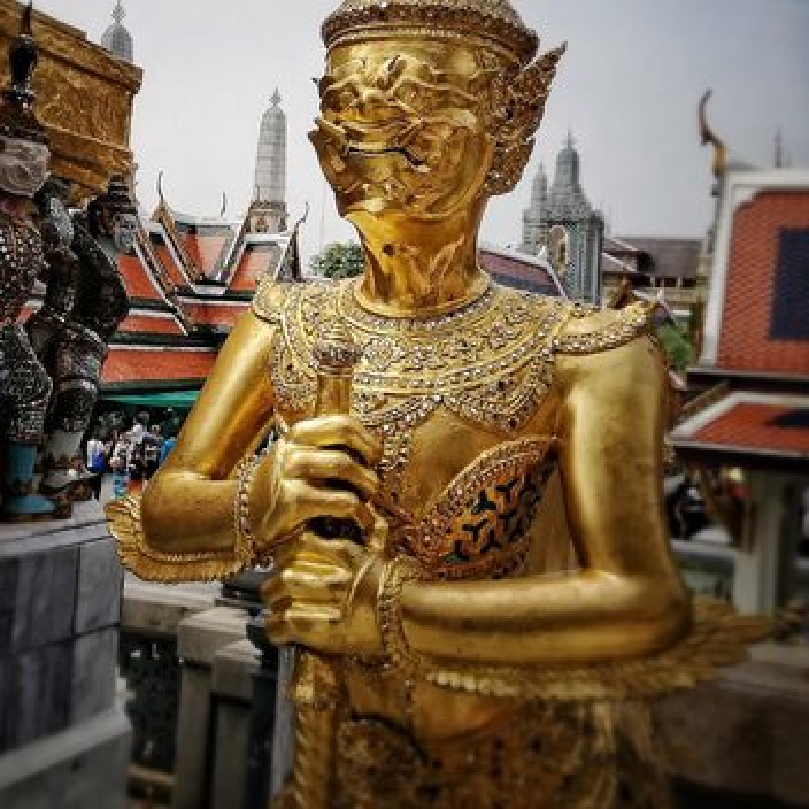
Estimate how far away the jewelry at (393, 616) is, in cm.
112.0
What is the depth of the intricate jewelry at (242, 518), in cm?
113.0
